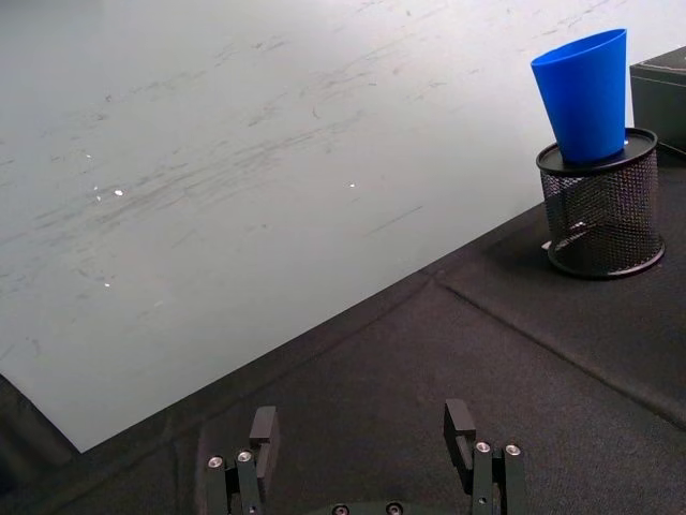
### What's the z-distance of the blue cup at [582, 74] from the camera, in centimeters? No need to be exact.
29cm

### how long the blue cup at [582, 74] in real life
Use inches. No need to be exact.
4in

